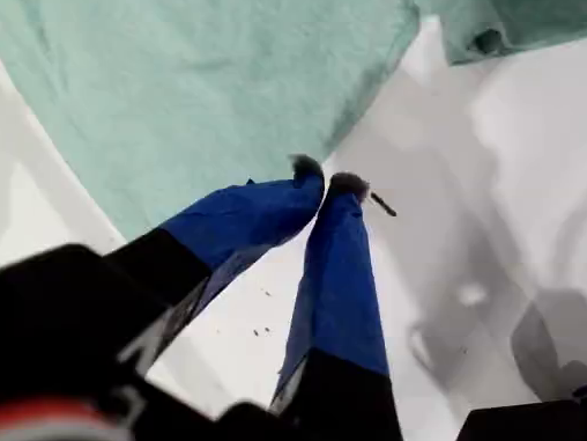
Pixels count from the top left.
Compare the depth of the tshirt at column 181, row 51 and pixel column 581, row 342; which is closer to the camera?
Pixel column 581, row 342

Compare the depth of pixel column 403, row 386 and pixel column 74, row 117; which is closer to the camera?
Pixel column 403, row 386

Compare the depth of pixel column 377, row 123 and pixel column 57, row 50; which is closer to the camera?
Pixel column 377, row 123

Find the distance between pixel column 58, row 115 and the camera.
37.9cm

